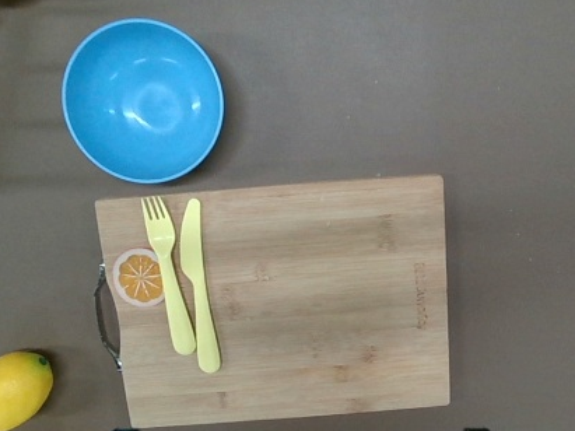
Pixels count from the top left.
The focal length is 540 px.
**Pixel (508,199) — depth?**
0.51m

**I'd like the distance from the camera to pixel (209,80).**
0.49m

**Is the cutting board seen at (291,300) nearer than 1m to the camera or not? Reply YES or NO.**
YES

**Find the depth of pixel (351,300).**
0.52m

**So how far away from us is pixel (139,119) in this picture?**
0.51m

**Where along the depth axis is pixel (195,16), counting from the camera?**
0.51m

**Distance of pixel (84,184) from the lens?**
0.54m

